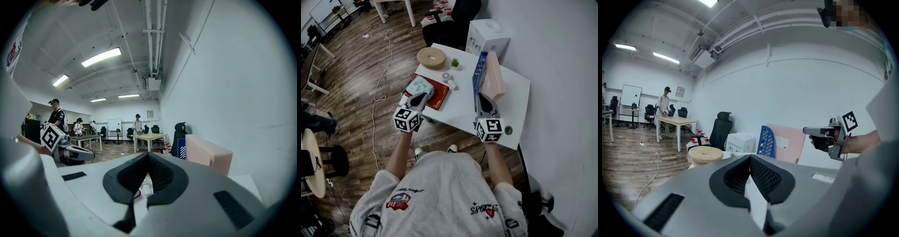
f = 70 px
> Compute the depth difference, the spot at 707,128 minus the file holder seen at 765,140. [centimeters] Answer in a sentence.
From the viewpoint, the spot at 707,128 is farther than the file holder seen at 765,140 by approximately 146.5 cm.
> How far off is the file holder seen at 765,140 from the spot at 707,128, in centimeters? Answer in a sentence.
As the crow flies, the spot at 707,128 to the file holder seen at 765,140 is 200.8 cm.
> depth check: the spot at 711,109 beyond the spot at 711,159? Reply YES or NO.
YES.
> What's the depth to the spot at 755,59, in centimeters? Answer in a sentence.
The picture puts the spot at 755,59 at a depth of 121.4 cm.
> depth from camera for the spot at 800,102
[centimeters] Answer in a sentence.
The distance from the camera to the spot at 800,102 is 78.6 cm.
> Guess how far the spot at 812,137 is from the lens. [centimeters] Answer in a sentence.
The range from the camera to the spot at 812,137 is 19.4 cm.
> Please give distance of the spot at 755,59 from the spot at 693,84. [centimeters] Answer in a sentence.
The real-world distance between the spot at 755,59 and the spot at 693,84 is approximately 436.0 cm.
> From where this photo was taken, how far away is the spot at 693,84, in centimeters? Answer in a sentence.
Looking through the camera, the spot at 693,84 is about 341.0 cm away.
